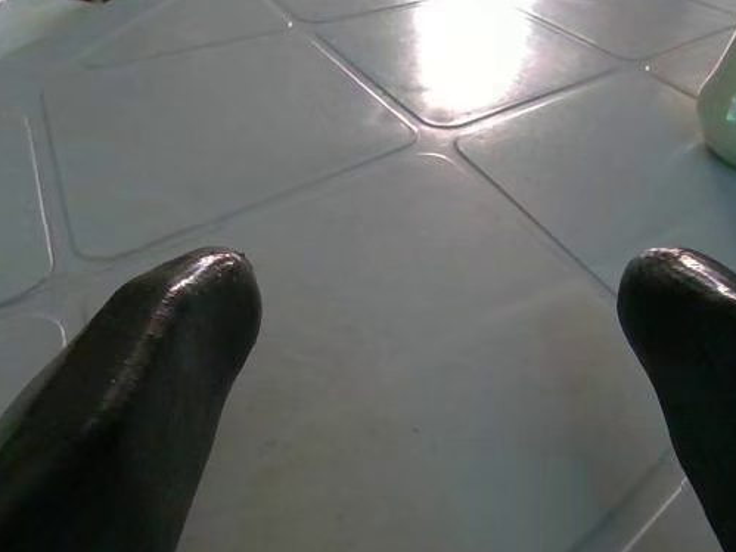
The surface at x=230, y=111 closer than 10 inches to the lens? Answer yes or no. Yes.
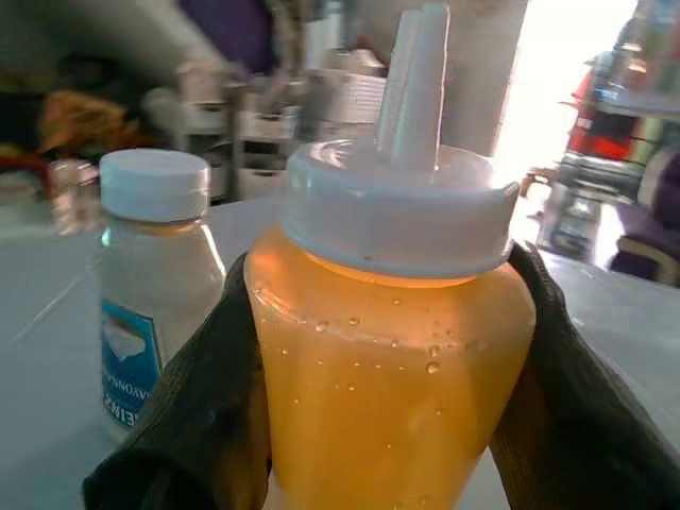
The surface at x=189, y=173 closer than 10 inches to the lens? Answer yes or no. Yes.
